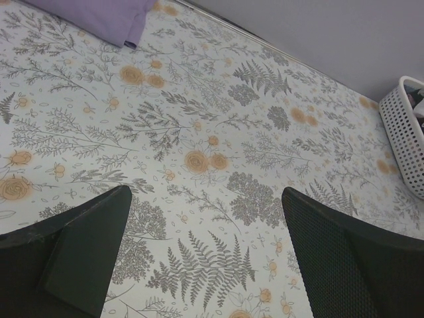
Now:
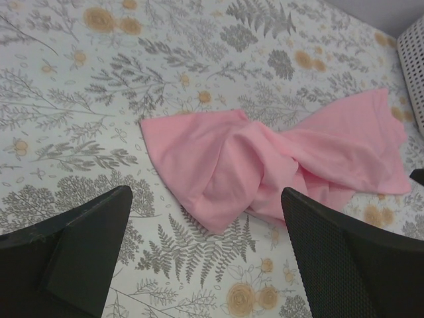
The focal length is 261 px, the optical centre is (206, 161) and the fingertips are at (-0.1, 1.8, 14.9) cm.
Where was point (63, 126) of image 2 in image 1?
[95, 156]
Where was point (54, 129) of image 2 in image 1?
[88, 158]
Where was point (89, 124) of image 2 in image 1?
[117, 156]
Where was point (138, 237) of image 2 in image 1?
[150, 257]
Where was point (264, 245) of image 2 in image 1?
[262, 275]
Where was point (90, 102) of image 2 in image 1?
[119, 138]
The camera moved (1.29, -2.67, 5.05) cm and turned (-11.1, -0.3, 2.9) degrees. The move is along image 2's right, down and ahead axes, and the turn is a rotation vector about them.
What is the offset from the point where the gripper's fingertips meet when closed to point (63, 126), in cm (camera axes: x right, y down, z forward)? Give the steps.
Match in image 1: (95, 156)
Lens distortion: small
With the camera's turn undone = (95, 156) rotated by (11.1, 0.3, -2.9) degrees = (93, 110)
Parallax in x = 93 - 63 = 30 px
Pixels from centre = 93 - 206 = -113 px
Depth = (focal length × move right - pixels from centre × move ahead) / parallax = (261 × 1.29 - (-113) × 5.05) / 30 = (336.69 - (-570.65)) / 30 = 907.34 / 30 = 30.2 cm
Right of the camera ≈ -16.7 cm
Down from the camera ≈ -4.1 cm
From the fingertips = (right, down, depth) - fingertips = (-16.7, -4.1, 30.2) - (-0.1, 1.8, 14.9) = (-16.6, -5.9, 15.3) cm
Is that point where the fingertips would close? no
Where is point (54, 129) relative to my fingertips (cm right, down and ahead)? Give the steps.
Match in image 1: (88, 158)
Lens distortion: small
With the camera's turn undone = (88, 158) rotated by (11.1, 0.3, -2.9) degrees = (86, 113)
Parallax in x = 86 - 54 = 32 px
Pixels from centre = 86 - 206 = -120 px
Depth = (focal length × move right - pixels from centre × move ahead) / parallax = (261 × 1.29 - (-120) × 5.05) / 32 = (336.69 - (-606)) / 32 = 942.69 / 32 = 29.5 cm
Right of the camera ≈ -17.4 cm
Down from the camera ≈ -3.7 cm
From the fingertips = (right, down, depth) - fingertips = (-17.4, -3.7, 29.5) - (-0.1, 1.8, 14.9) = (-17.3, -5.5, 14.6) cm
Is that point where the fingertips would close? no
